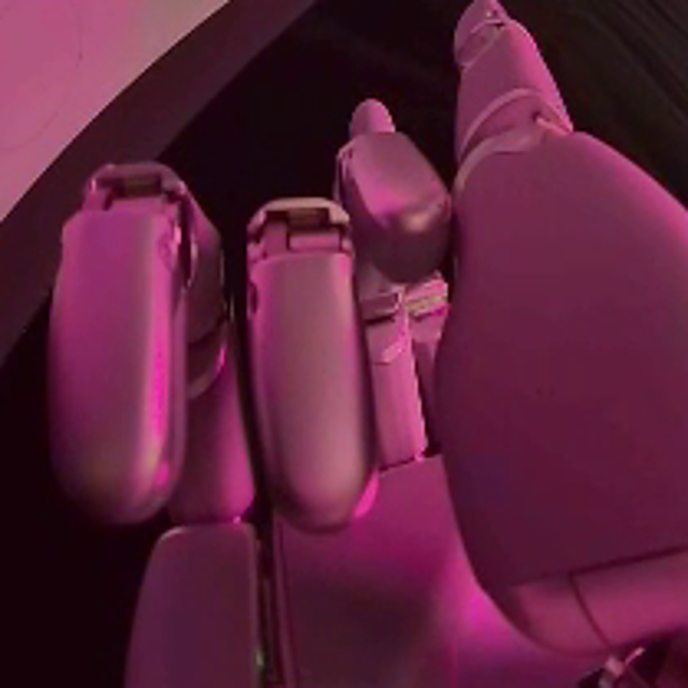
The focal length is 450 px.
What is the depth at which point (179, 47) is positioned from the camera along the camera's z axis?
10.44 inches

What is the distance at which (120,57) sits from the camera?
219mm

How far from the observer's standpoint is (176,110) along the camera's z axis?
0.309m

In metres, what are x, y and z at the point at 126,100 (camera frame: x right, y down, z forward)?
(-0.142, -0.107, 0.251)

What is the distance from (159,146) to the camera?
31.7 centimetres

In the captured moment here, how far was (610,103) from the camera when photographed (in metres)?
1.016

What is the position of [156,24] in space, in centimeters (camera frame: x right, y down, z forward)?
(-12.1, -13.7, 22.9)

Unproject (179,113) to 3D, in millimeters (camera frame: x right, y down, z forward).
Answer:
(-132, -129, 316)

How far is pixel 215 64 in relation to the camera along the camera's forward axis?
0.320 meters

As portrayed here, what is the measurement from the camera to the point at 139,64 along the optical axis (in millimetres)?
238

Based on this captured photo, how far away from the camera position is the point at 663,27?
1339 mm

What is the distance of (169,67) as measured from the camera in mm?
270
